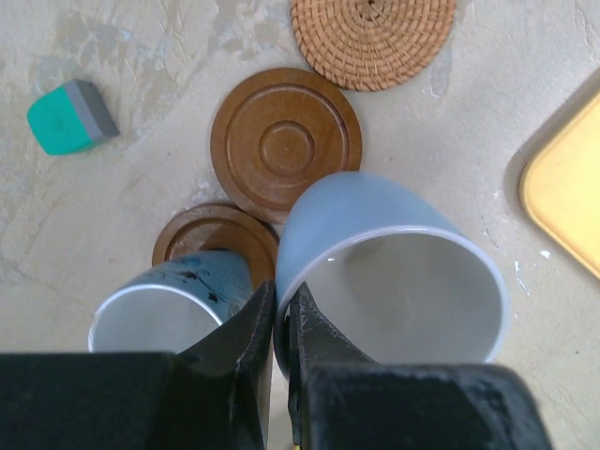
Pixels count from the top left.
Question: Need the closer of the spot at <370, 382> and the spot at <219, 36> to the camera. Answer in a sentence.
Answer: In the comparison between the spot at <370, 382> and the spot at <219, 36>, the closer to the camera is the spot at <370, 382>.

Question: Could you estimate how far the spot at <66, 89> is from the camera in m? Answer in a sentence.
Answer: The range from the camera to the spot at <66, 89> is 0.253 meters.

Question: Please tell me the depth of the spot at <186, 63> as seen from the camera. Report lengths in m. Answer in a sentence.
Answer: The camera is separated from the spot at <186, 63> by 0.262 meters.

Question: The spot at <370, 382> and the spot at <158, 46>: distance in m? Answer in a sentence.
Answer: The straight-line distance between the spot at <370, 382> and the spot at <158, 46> is 0.292 meters.

